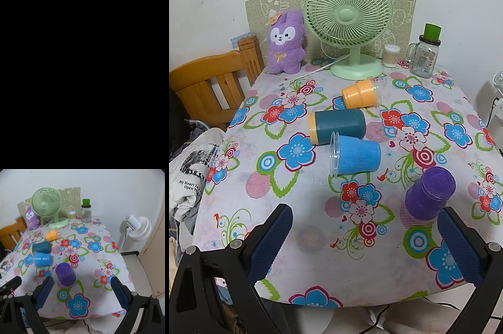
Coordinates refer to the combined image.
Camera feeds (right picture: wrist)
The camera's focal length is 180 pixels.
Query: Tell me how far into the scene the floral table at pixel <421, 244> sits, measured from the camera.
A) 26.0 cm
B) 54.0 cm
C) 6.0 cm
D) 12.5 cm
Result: A
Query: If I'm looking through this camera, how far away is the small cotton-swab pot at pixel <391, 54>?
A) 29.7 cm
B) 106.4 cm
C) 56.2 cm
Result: C
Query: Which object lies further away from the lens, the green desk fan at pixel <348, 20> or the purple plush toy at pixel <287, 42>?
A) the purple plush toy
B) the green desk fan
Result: A
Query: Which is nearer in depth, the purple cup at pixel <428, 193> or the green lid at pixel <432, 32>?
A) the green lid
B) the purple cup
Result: B
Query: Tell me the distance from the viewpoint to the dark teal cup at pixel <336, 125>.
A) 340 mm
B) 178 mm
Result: A
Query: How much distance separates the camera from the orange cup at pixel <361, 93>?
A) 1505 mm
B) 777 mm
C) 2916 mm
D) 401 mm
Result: D
